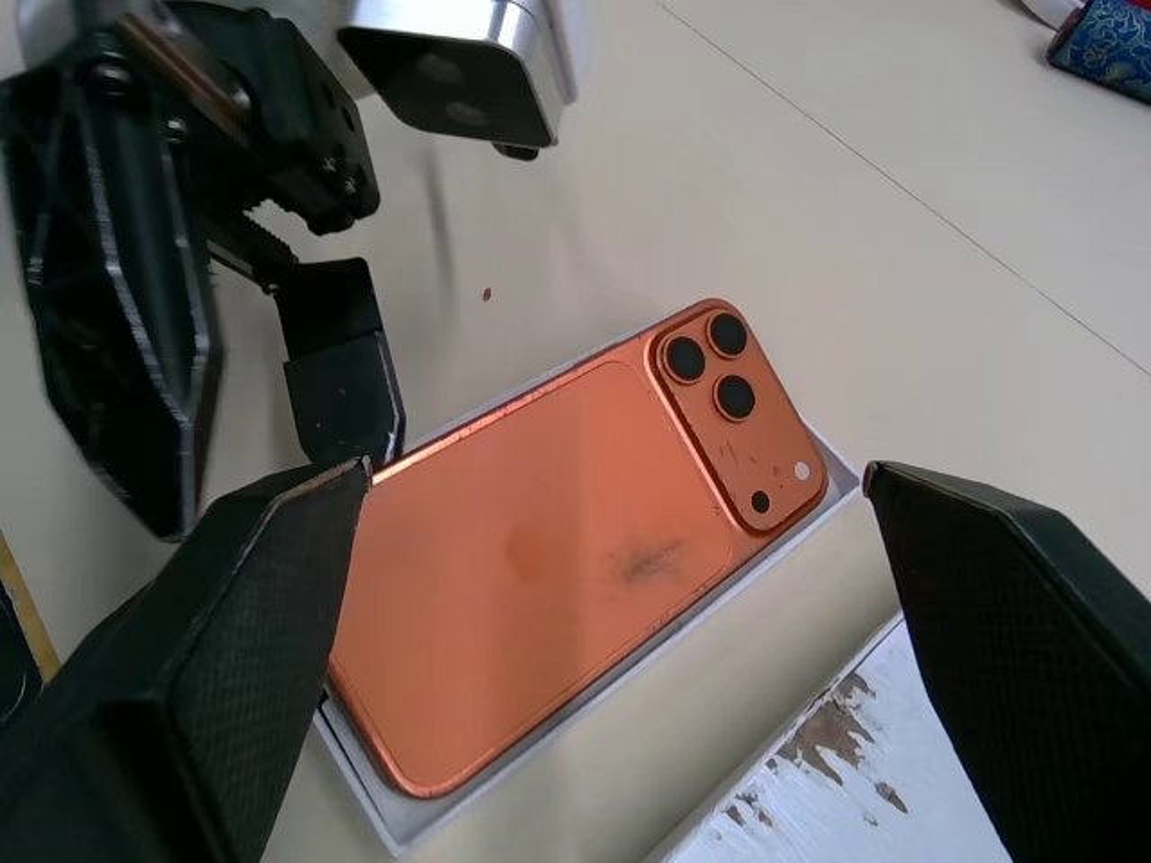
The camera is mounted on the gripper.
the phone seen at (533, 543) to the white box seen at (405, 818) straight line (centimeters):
7.7
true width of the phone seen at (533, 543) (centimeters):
8.1
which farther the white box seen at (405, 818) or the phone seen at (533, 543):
phone
